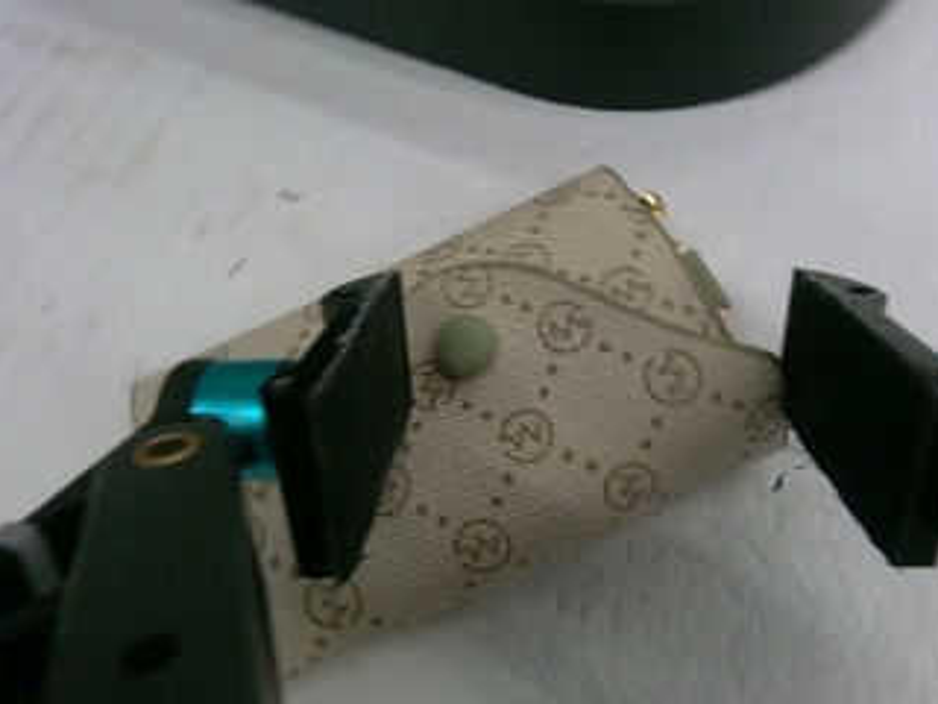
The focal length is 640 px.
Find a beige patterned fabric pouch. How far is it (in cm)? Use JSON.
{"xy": [619, 406], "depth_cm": 9.4}
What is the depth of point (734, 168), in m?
0.143
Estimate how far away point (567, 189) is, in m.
0.114
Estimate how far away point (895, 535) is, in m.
0.074
